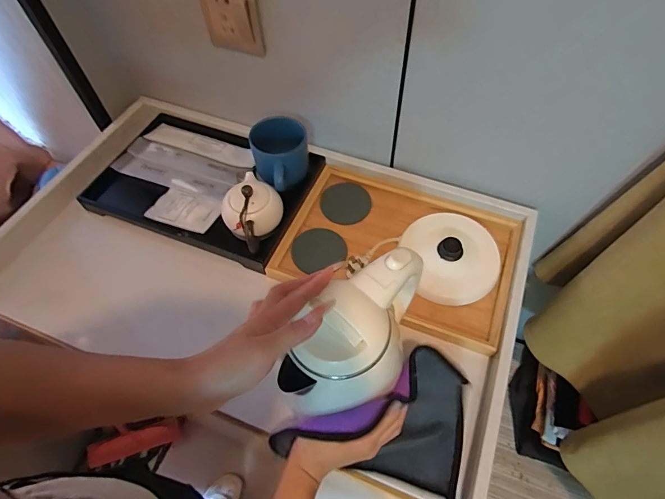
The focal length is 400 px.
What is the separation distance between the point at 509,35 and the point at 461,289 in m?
0.338

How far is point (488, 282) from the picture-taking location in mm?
565

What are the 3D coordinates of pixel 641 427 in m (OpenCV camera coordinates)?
(0.367, 0.211, 0.454)

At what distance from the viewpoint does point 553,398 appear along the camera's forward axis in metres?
0.743

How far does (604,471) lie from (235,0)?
79.8 cm

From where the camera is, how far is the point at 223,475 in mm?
1201

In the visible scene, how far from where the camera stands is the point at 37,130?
34.97 inches

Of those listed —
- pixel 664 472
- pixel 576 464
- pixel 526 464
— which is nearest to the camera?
pixel 664 472

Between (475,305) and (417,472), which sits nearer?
(417,472)

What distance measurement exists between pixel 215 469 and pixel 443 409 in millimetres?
1013

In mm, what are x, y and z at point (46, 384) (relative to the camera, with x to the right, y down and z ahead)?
(-208, 98, 306)

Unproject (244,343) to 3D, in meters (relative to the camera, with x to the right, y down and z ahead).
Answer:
(-0.066, 0.071, 0.310)

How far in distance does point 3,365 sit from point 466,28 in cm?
57.6

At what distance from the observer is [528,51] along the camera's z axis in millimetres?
512

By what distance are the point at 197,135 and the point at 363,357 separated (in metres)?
0.562

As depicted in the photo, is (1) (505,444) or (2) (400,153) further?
(1) (505,444)

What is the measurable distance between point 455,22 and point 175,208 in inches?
18.71

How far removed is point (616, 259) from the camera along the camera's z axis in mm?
488

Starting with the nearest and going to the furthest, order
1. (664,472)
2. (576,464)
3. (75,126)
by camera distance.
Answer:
(664,472), (576,464), (75,126)

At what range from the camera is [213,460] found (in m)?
1.247

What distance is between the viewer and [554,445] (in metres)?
0.717

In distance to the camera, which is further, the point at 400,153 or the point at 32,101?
the point at 32,101

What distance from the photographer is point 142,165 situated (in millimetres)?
694
